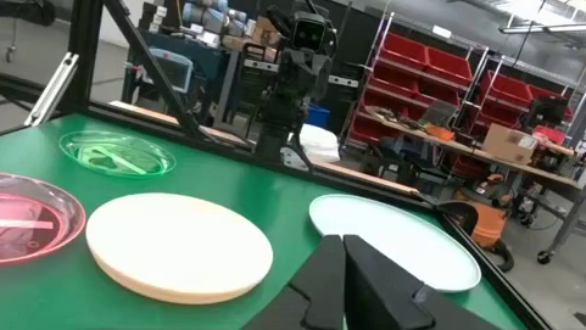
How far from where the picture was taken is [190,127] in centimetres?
70.1

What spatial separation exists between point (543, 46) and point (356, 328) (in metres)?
5.42

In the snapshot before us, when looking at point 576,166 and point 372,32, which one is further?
point 372,32

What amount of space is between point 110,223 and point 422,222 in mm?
501

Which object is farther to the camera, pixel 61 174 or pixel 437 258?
pixel 437 258

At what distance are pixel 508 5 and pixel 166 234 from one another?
5050 mm

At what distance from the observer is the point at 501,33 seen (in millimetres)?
4487

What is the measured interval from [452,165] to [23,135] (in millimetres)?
3184

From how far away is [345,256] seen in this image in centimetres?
8.9

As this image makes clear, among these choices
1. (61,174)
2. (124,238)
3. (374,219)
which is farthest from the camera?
(374,219)

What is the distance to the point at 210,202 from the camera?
498 mm

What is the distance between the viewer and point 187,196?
52.5 cm

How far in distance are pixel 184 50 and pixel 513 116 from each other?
9.834 ft

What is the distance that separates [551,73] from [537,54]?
0.28m

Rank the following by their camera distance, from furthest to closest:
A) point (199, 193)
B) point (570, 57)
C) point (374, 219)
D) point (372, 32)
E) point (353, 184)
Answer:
point (570, 57)
point (372, 32)
point (353, 184)
point (374, 219)
point (199, 193)

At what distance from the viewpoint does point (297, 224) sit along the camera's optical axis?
549mm

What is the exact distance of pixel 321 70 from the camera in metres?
0.59

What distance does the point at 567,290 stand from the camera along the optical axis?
2.83 meters

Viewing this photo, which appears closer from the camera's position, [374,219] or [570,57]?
[374,219]

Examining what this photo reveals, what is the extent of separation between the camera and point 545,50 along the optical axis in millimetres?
4476

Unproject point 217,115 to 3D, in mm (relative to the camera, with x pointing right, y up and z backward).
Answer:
(-382, 251, -2026)

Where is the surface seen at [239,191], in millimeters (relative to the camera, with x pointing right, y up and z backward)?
(-80, -40, -594)

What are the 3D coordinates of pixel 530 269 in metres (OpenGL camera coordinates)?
(1.876, -0.828, -3.023)
